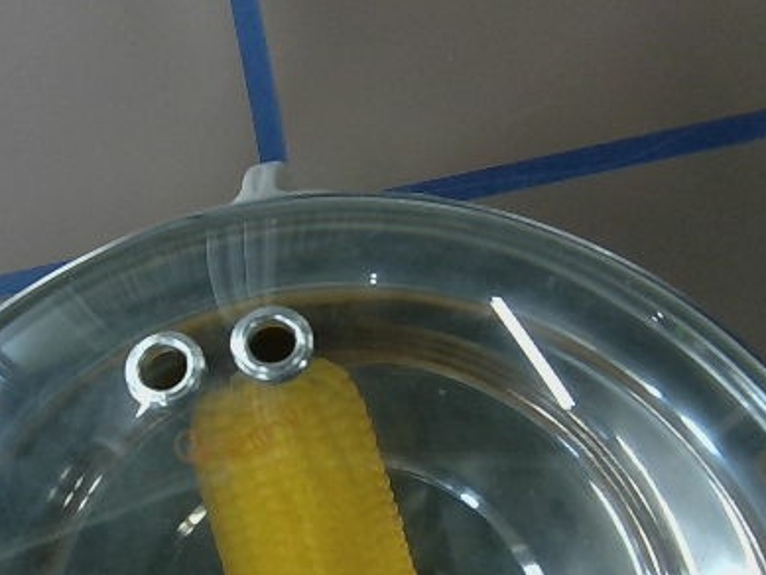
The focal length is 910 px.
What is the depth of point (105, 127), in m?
0.338
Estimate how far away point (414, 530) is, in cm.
28.5
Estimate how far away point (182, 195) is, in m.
0.335
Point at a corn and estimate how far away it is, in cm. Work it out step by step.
Location: (286, 453)
Edge pixels: (215, 539), (391, 489)
Size in pixels = sqrt((391 - 215)^2 + (539 - 489)^2) = 183 px
True size ≈ 4.9 cm
Distance = focal length * true size / size in pixels = 910 * 4.9 / 183 = 24.4 cm
